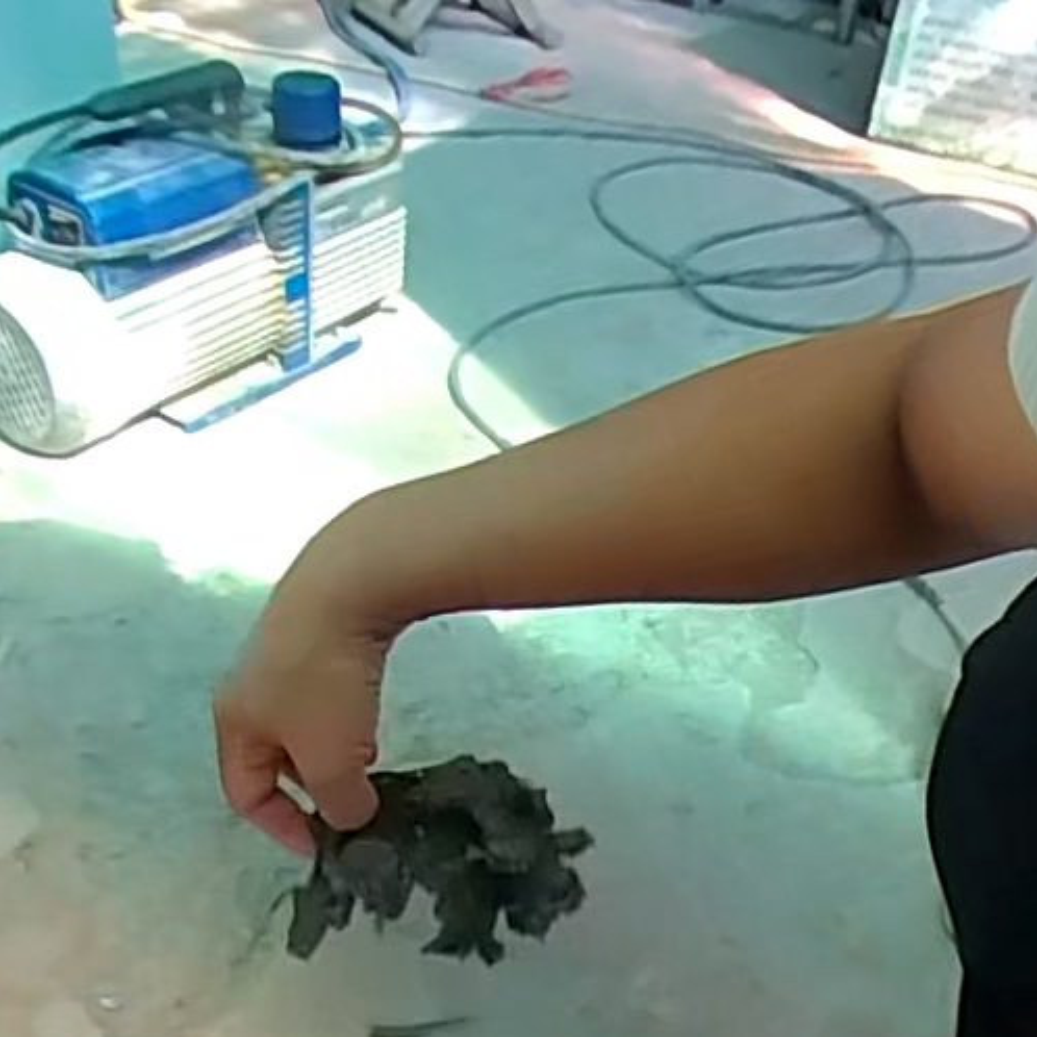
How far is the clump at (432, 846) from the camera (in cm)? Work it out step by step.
Opposite edges: (290, 891), (585, 891)
True size ≈ 11.7 cm
Size in pixels = 585 − 290 = 295 px
Focal length ≈ 1250 px
Depth = focal length × true size / size in pixels = 1250 × 11.7 / 295 = 49.6 cm
